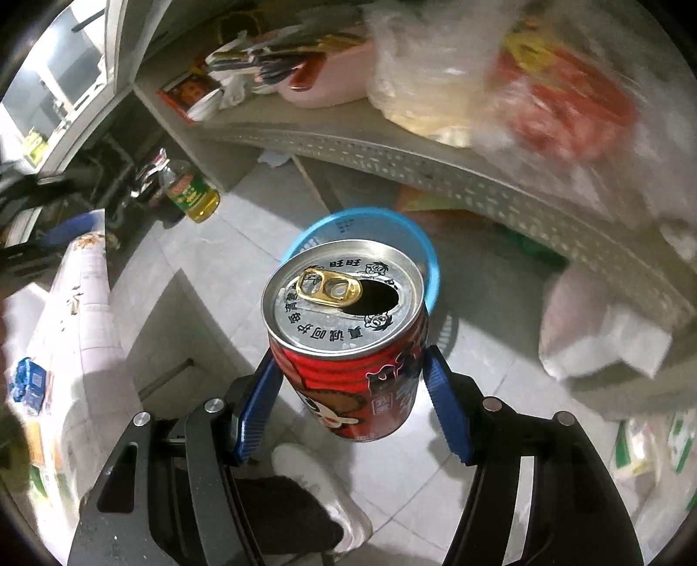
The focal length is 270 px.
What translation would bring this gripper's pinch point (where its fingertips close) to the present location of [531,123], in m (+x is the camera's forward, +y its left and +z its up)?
(0.017, -0.137, 0.164)

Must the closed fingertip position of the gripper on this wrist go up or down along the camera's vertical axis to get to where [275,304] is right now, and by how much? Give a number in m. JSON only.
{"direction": "up", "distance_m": 0.029}

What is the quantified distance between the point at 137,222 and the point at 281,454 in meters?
1.435

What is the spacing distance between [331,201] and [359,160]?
0.264 m

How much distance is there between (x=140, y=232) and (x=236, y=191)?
762mm

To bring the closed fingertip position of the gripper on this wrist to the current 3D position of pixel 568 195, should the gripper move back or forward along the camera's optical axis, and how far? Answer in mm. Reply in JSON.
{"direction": "forward", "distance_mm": 29}

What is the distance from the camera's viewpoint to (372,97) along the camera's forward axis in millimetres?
254

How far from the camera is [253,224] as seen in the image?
82.6cm

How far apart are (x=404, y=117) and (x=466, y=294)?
1.245ft

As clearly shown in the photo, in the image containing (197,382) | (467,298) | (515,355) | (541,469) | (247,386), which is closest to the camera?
(541,469)

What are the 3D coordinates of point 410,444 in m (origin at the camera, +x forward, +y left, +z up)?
(0.437, -0.104, -0.299)

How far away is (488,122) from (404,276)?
183 mm

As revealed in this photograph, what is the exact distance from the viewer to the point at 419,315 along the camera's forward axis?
92 mm

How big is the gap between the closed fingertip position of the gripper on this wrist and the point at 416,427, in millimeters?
411

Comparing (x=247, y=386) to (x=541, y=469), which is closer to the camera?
(x=541, y=469)

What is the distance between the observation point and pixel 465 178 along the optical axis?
0.785 ft

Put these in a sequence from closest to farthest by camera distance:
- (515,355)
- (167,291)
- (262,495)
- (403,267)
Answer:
(403,267) < (262,495) < (515,355) < (167,291)

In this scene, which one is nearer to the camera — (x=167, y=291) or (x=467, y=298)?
(x=467, y=298)

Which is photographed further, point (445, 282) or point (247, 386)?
point (445, 282)

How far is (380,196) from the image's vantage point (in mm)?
696

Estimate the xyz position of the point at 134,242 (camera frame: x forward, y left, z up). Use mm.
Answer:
(1125, 1257, 249)

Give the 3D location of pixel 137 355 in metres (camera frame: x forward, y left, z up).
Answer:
(0.727, 0.812, -0.259)

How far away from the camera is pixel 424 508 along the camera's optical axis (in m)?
0.365

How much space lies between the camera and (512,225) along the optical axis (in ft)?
0.803

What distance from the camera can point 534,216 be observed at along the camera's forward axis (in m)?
0.212

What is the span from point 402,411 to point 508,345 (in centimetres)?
44.8

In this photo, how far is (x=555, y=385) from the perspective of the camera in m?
0.391
